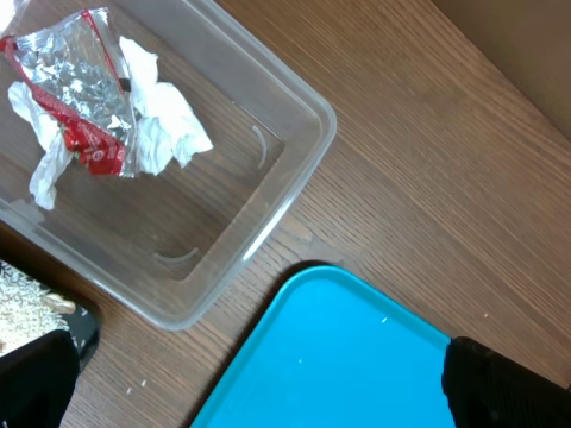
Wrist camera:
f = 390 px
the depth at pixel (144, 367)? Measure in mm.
The camera is 332 mm from pixel (144, 367).
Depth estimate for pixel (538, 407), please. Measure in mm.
Pixel (538, 407) sits about 67 mm away.
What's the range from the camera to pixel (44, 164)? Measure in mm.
Close to 267 mm.
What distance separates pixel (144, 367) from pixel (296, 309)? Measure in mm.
Looks like 145 mm.
